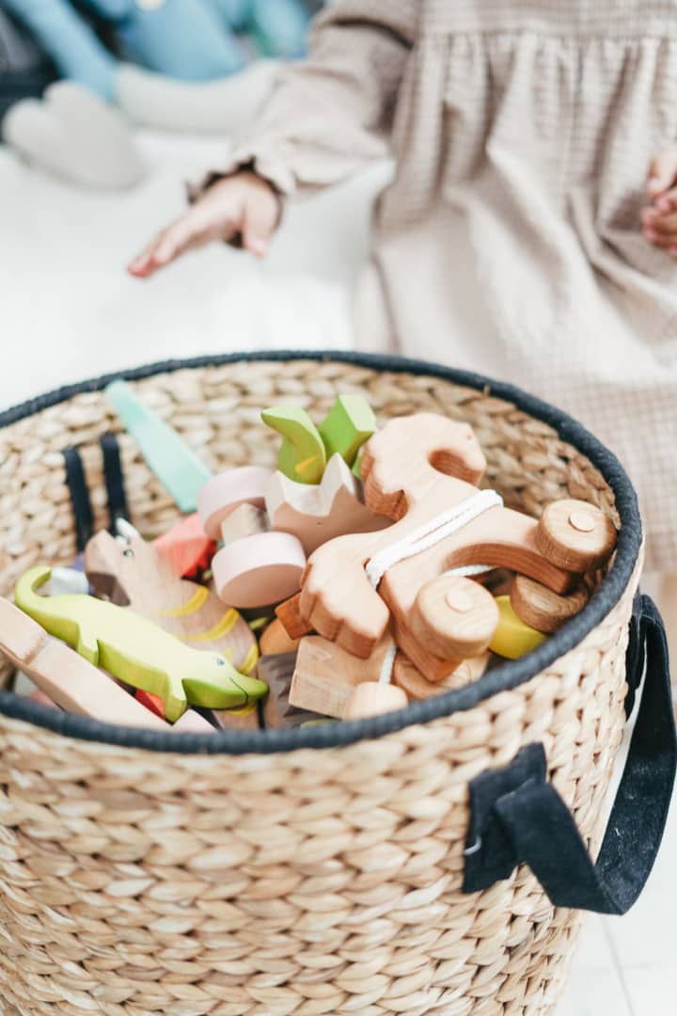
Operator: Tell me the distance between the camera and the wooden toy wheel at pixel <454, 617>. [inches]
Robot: Roughly 27.8 in from the viewpoint.
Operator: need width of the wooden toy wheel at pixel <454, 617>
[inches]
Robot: Looks like 1.7 in.
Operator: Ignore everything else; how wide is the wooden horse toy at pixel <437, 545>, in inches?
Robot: Looks like 6.5 in.
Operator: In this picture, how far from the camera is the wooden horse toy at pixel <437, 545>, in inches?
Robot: Looks like 31.1 in.
